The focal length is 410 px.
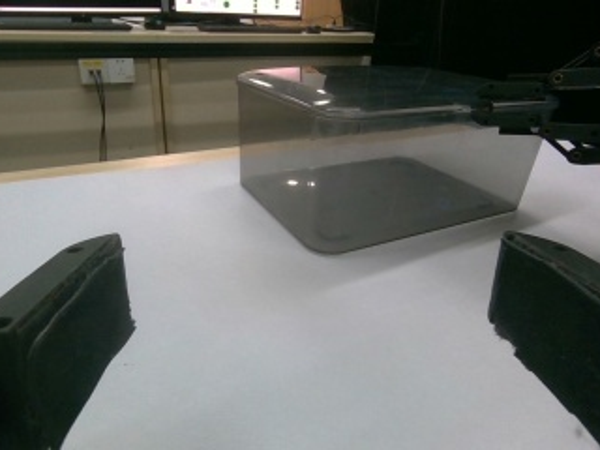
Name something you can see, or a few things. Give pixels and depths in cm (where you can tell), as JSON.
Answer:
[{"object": "socket", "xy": [104, 66], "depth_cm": 126.1}, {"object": "clear lid", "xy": [359, 87]}]

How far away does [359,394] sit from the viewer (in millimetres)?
194

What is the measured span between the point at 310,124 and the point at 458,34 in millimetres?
1427

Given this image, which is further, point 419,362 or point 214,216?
point 214,216

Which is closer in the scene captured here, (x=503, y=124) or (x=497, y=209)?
(x=503, y=124)

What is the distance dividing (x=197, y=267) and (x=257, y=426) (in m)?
0.127

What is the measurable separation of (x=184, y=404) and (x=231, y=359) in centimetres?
3.3

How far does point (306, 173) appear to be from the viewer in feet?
0.926

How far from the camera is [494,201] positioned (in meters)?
0.362

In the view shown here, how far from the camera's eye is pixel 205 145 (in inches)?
63.82

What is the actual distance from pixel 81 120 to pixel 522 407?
1.467 metres

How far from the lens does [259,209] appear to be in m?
0.359

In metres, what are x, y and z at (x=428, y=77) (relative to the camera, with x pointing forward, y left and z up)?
(0.386, -0.118, 0.136)

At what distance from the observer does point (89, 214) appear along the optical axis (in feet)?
1.077

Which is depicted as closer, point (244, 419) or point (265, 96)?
point (244, 419)

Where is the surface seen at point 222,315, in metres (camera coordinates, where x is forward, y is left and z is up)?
(0.234, 0.045, -0.053)

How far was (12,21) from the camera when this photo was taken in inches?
53.56

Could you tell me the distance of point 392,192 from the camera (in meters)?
0.297
